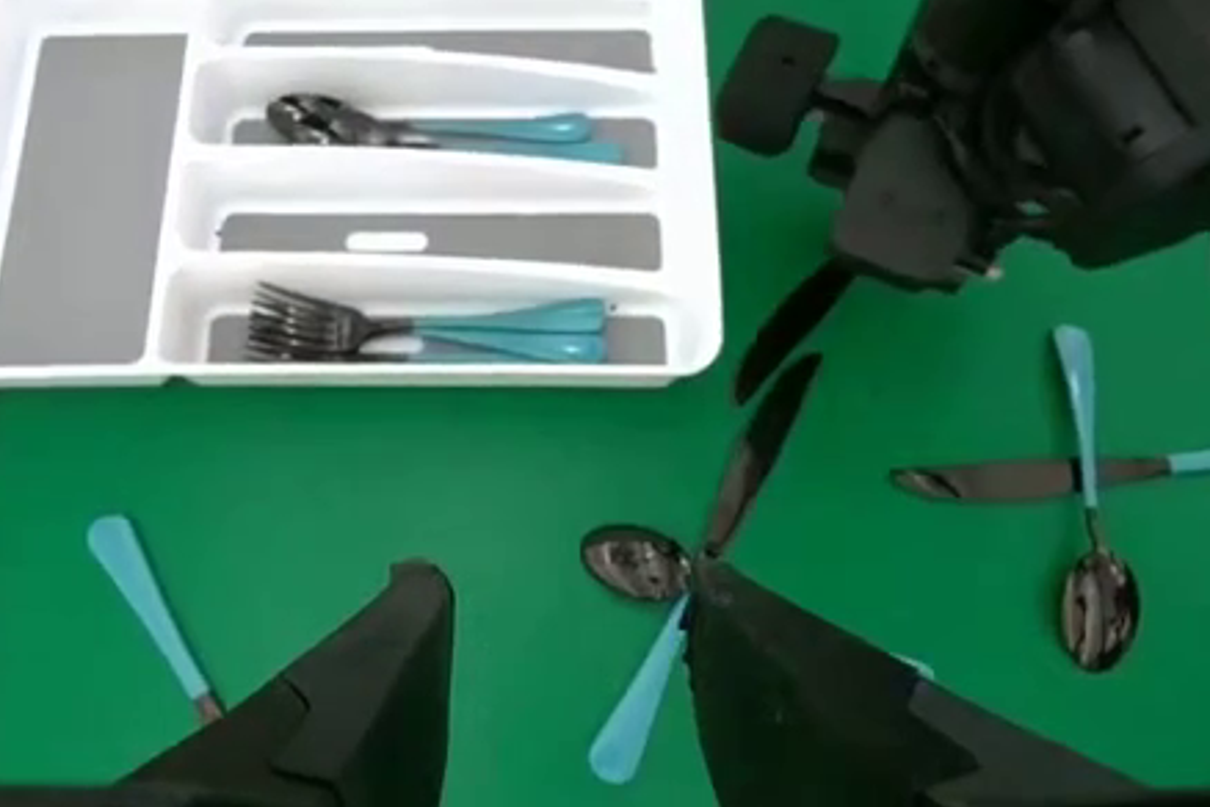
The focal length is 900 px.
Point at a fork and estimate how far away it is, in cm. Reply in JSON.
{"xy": [305, 330], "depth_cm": 44.2}
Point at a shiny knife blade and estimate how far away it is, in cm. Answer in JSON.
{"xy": [1009, 479], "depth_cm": 42.9}
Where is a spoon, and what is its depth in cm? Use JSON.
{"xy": [1103, 603], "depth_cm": 40.2}
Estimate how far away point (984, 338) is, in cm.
45.1
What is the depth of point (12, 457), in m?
0.450
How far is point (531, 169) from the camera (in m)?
0.461
